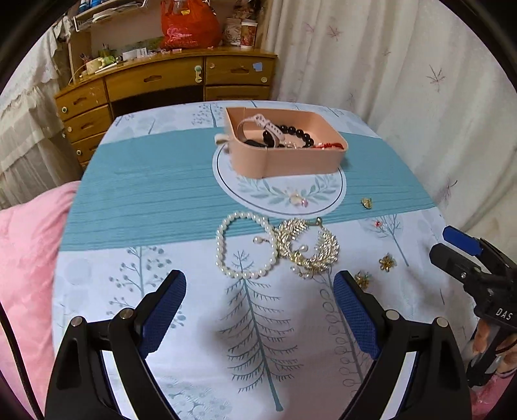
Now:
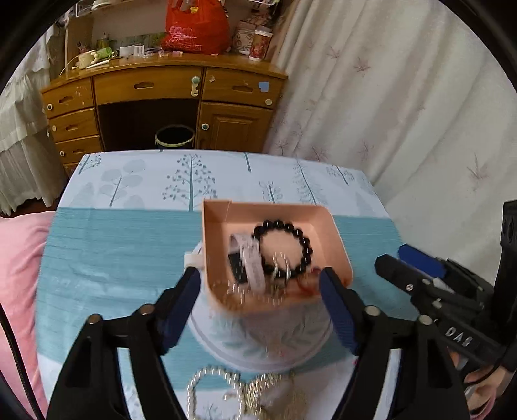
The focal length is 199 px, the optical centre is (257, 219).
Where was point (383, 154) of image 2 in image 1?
[365, 94]
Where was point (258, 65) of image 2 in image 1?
[250, 51]
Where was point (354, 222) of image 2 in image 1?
[348, 135]
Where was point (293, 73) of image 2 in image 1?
[281, 52]
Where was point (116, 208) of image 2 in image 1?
[154, 134]
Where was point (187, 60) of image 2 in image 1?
[188, 53]
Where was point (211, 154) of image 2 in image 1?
[224, 102]
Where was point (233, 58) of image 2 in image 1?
[226, 49]
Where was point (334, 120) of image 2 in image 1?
[321, 80]
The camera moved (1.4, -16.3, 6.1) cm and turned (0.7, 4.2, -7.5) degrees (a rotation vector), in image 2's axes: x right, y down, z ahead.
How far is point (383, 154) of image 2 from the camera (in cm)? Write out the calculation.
Same point in image 1: (365, 94)
Lens distortion: too large to triangulate
Estimated depth ≈ 41.9 cm
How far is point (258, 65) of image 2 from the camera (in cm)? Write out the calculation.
Same point in image 1: (250, 51)
Lens distortion: too large to triangulate
Estimated depth ≈ 68.5 cm
